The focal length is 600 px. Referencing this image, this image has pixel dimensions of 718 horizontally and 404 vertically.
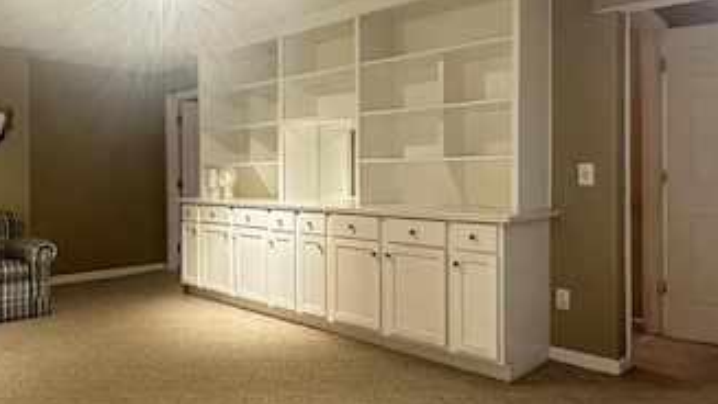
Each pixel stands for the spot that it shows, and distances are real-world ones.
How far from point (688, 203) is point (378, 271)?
219 centimetres

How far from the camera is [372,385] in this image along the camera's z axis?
329 centimetres

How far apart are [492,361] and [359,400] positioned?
83 cm

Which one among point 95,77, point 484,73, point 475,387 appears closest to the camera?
point 475,387

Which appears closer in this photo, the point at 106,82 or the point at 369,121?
the point at 369,121

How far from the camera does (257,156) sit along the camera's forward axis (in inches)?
220

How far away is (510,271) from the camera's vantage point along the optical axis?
11.3 feet

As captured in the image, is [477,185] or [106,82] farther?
[106,82]

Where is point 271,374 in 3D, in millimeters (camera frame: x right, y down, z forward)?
(-507, 967, 3408)

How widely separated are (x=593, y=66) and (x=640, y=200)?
137 centimetres

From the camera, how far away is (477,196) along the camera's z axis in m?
4.10

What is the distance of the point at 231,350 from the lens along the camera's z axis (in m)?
3.84

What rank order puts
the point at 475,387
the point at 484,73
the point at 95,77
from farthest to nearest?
the point at 95,77 > the point at 484,73 > the point at 475,387

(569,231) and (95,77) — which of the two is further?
(95,77)

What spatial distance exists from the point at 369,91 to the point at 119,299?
296cm

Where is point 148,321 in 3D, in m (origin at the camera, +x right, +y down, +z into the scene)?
(-1.62, 0.91, 4.52)

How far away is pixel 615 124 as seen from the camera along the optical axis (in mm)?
3531

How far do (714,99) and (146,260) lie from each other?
5.56 metres

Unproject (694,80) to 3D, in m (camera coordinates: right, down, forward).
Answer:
(2.25, -0.83, 4.27)

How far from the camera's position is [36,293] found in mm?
4556

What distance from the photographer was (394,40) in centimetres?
440

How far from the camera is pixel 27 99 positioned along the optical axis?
5.36 metres

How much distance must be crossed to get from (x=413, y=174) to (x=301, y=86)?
125 centimetres
